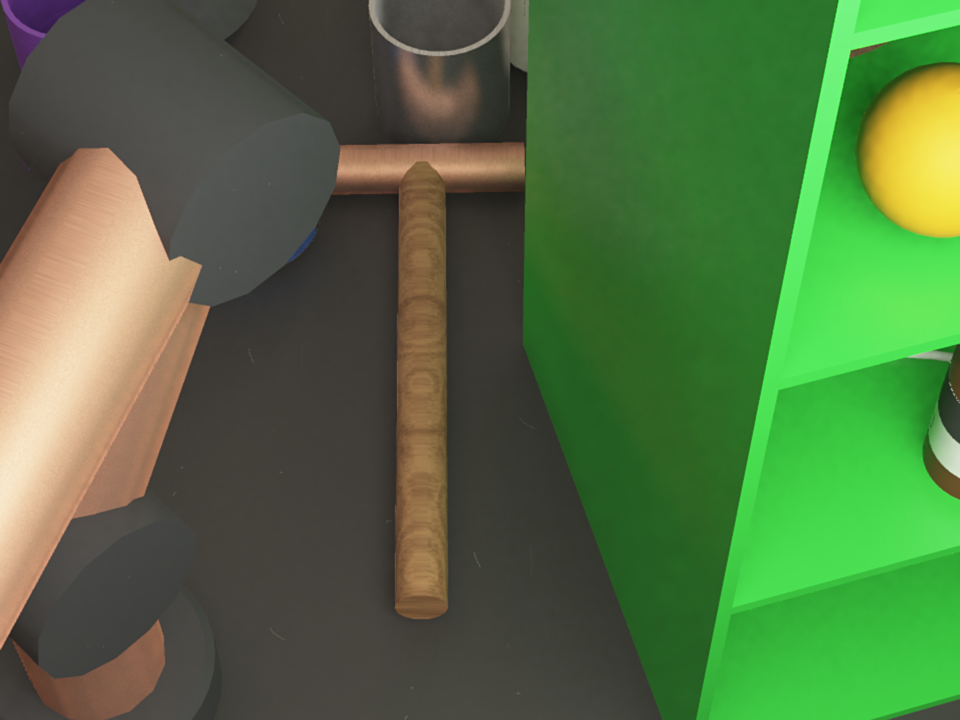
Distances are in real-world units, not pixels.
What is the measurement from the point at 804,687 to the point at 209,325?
357mm

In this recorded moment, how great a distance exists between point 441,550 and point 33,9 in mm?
375

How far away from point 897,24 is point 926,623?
1.614ft

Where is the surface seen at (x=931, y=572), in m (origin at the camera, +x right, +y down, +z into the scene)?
(0.215, 0.101, 0.959)

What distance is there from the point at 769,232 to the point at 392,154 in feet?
1.663

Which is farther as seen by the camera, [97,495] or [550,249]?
[550,249]

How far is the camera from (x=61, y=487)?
646mm

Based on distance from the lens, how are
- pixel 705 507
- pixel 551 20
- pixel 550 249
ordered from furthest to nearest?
pixel 550 249 → pixel 551 20 → pixel 705 507

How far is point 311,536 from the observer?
3.213 ft

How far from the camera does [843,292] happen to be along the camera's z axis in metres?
0.660

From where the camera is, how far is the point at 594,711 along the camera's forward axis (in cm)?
92.7

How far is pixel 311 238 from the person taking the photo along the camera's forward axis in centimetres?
107.2

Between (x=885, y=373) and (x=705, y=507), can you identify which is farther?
(x=885, y=373)

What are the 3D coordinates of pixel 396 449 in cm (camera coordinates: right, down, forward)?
(-4.1, 4.4, 99.0)

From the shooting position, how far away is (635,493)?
33.98 inches

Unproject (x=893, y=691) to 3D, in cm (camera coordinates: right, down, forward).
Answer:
(19.0, 15.2, 92.5)

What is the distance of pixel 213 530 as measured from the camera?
982mm

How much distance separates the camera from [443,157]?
107.7 cm

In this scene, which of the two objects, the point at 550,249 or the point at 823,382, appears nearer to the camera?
the point at 823,382

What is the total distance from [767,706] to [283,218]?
35.7 centimetres

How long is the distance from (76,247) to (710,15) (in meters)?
0.220

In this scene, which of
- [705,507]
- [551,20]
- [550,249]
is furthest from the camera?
[550,249]

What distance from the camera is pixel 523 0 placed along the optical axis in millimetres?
1094
